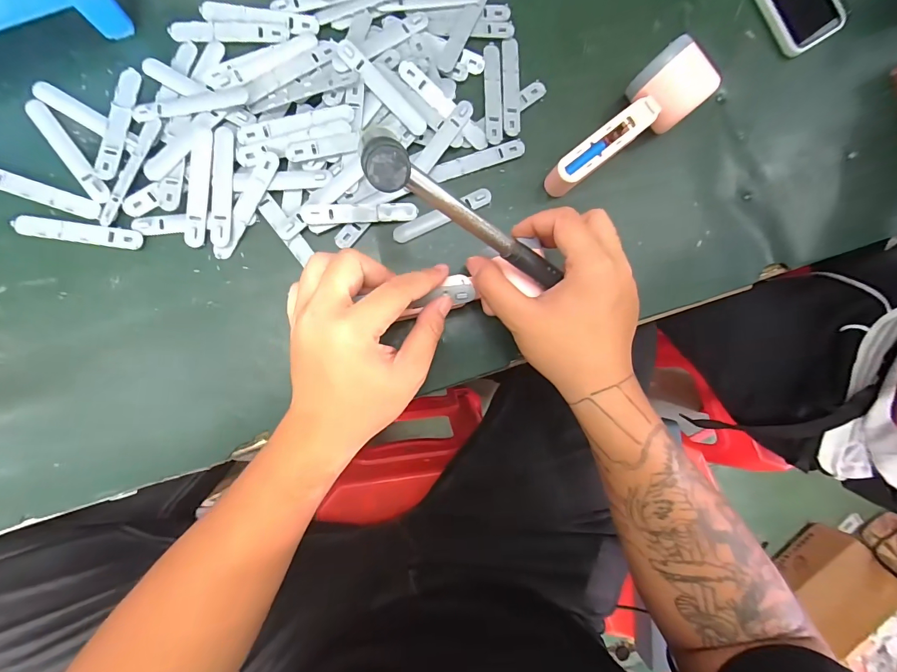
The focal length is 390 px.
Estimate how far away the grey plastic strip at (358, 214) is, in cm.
32.8
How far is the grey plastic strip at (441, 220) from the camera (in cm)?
34.2
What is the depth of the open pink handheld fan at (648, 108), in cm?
33.3
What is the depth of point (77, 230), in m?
0.30
